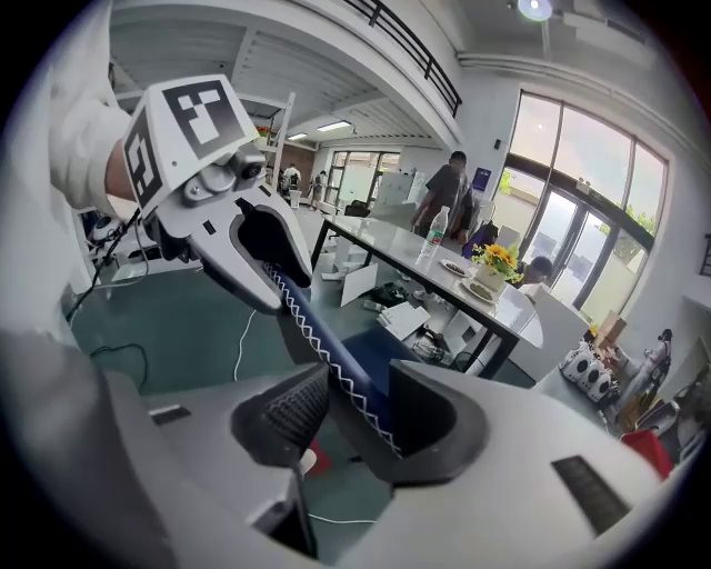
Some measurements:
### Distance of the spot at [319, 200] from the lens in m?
6.089

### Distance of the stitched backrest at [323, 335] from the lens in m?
0.112

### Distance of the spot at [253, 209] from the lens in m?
0.132

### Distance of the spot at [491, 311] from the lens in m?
0.414

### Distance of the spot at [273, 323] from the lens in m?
1.060

